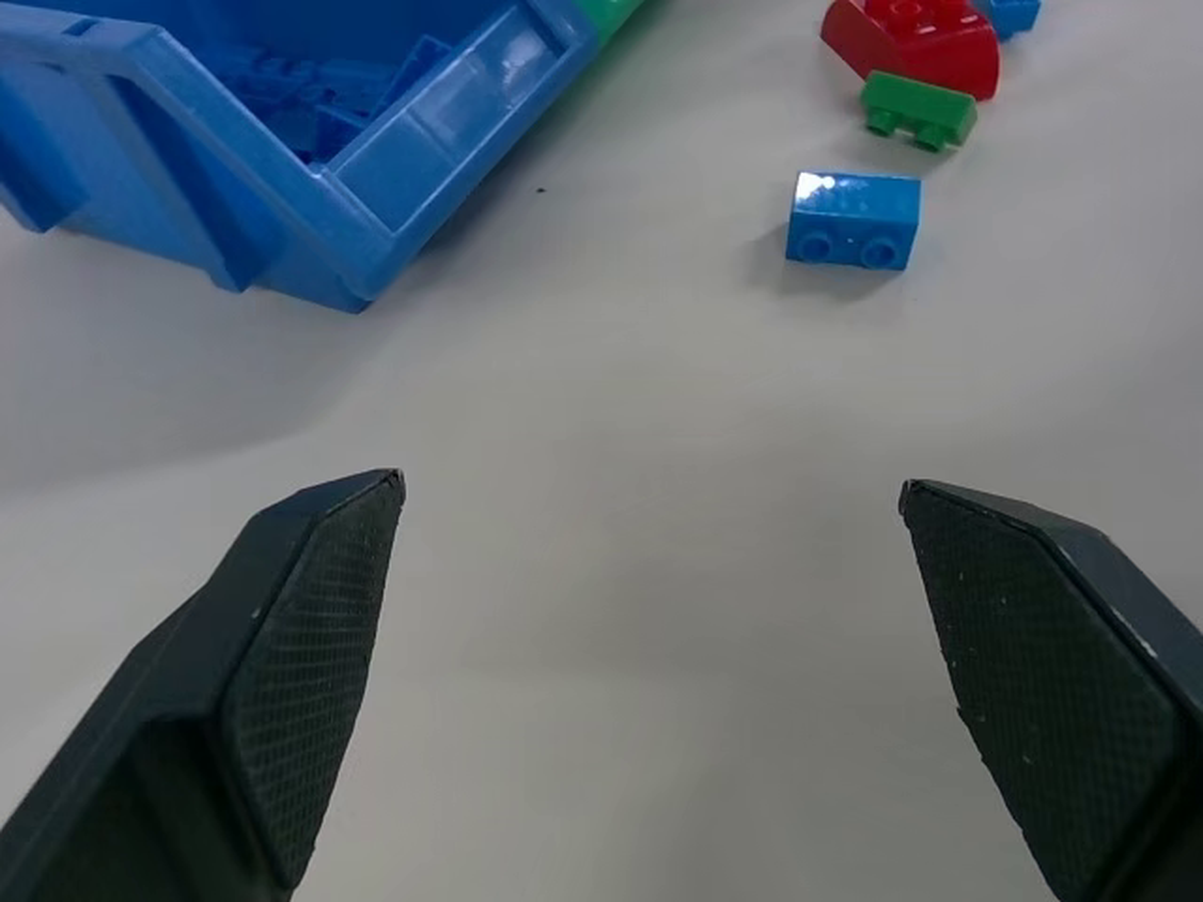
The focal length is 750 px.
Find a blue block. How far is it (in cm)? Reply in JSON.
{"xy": [854, 220], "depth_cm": 18.8}
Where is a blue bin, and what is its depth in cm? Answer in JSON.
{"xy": [235, 132], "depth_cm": 16.5}
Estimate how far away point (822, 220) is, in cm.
19.1
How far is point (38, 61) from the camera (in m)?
0.167
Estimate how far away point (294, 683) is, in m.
0.067
